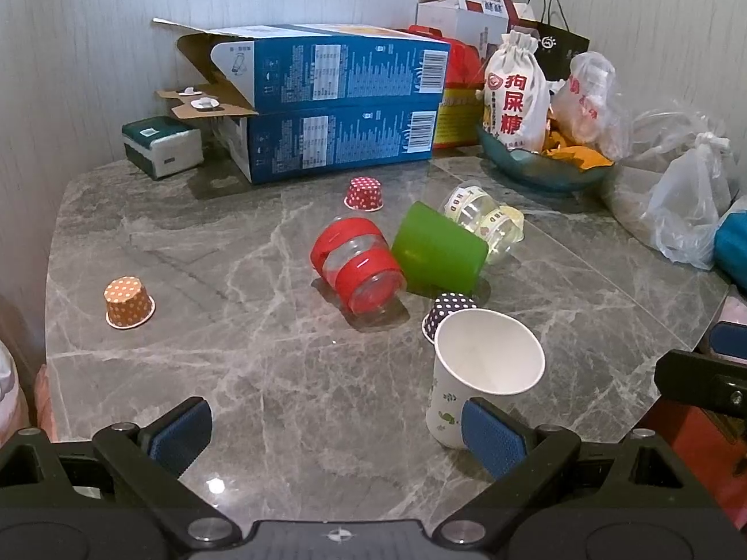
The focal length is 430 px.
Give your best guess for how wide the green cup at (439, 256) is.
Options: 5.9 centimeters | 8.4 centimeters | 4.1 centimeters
8.4 centimeters

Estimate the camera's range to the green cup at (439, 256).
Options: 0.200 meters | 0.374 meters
0.374 meters

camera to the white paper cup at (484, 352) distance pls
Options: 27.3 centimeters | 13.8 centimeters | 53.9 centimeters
27.3 centimeters

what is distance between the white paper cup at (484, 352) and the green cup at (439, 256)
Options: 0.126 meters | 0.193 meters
0.126 meters

